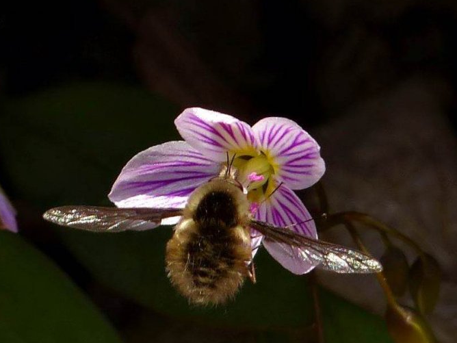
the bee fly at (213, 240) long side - 2.2 cm
